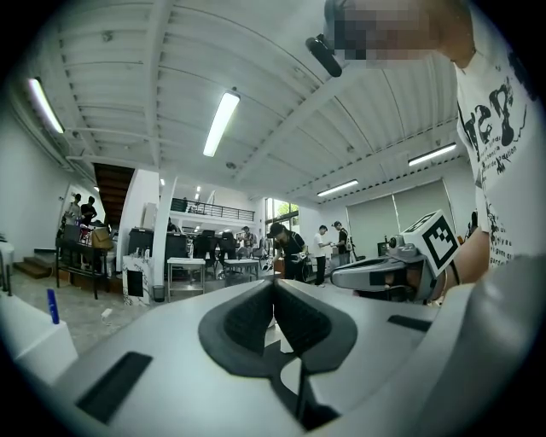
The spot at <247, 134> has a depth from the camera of 2.212 metres.
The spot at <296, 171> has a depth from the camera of 3.525 metres.
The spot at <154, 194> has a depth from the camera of 3.424 metres.
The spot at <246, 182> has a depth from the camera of 4.057 metres.
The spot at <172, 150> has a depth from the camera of 2.336 metres.
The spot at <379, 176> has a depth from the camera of 3.432 metres.
